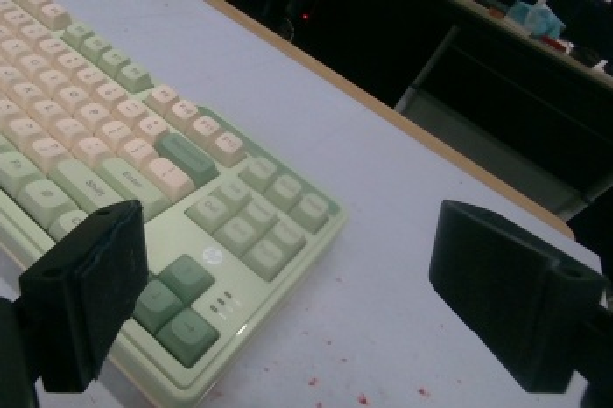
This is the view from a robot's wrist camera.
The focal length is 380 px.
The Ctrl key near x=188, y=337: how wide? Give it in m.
0.017 m
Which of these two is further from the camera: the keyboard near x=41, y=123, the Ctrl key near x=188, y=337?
the keyboard
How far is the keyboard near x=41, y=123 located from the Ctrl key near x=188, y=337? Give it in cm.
14.5 cm
